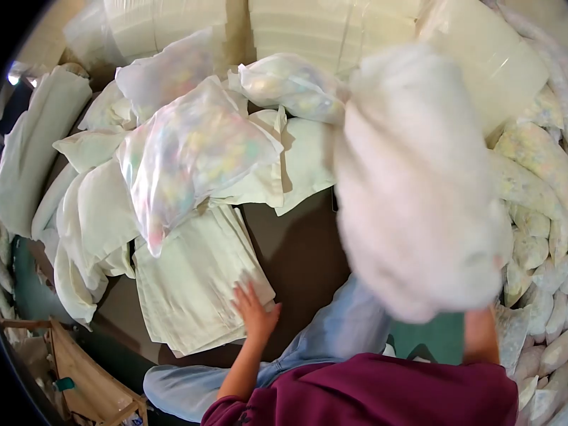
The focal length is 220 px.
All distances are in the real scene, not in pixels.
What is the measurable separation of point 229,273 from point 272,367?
293 mm

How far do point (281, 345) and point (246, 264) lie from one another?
26.2 centimetres

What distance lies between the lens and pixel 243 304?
508 mm

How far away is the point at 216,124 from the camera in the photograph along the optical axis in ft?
1.411

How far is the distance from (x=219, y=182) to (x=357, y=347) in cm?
50.6

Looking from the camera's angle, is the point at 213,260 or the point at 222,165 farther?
the point at 213,260

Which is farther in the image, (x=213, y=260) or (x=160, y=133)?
(x=213, y=260)

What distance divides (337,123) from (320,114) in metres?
0.055

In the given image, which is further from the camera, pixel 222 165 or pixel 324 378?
pixel 222 165

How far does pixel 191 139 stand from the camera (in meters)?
0.417

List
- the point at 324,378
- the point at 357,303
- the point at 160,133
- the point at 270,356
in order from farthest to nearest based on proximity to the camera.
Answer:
the point at 270,356 → the point at 357,303 → the point at 160,133 → the point at 324,378

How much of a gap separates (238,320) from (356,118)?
0.619 metres

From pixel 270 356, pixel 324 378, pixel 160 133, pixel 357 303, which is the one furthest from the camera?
pixel 270 356

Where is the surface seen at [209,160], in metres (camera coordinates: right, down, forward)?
(-0.156, -0.107, 0.424)

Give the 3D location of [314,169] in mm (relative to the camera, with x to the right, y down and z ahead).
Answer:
(88, -127, 618)

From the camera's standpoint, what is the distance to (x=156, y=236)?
1.384 feet

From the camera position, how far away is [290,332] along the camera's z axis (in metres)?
0.565

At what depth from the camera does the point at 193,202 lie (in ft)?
1.529

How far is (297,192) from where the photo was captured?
24.21 inches

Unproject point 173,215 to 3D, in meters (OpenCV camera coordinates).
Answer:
(-0.247, 0.004, 0.442)

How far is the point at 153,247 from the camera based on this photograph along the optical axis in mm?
421

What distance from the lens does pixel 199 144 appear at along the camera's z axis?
0.417 meters

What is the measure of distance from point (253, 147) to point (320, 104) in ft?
0.743
